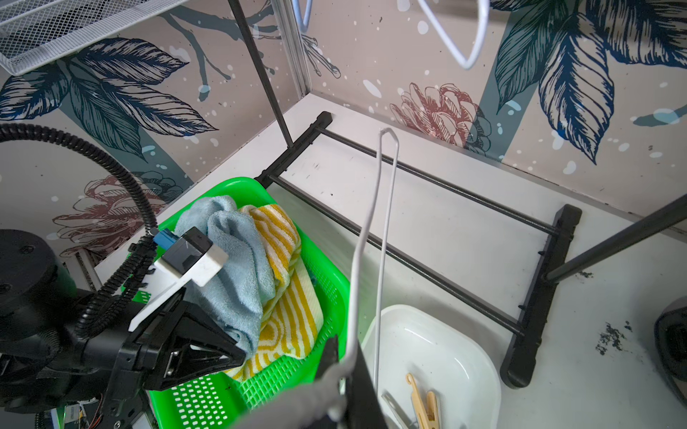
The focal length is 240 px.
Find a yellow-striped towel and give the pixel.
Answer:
(293, 308)

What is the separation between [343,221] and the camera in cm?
49.9

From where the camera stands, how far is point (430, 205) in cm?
49.9

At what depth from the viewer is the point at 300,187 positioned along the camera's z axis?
57.5 cm

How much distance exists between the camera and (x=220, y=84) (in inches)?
25.26

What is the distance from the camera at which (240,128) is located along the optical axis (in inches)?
29.08

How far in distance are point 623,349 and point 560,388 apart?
0.109m

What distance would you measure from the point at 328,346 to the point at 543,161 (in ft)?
2.001

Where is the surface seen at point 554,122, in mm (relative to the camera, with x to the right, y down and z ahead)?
(399, -156, 450)

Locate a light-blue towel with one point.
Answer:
(237, 267)

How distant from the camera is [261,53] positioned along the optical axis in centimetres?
68.6

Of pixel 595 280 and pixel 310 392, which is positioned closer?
pixel 310 392

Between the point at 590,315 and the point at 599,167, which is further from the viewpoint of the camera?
the point at 599,167

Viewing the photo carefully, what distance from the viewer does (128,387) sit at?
20.3cm

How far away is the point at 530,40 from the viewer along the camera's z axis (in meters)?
0.401

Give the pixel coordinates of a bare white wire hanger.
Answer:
(356, 285)

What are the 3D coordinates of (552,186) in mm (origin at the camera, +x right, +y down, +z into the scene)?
(440, -50, 500)

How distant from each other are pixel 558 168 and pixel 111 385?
0.728 meters

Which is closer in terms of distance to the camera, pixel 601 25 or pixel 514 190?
pixel 601 25

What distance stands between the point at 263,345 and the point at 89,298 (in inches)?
8.48
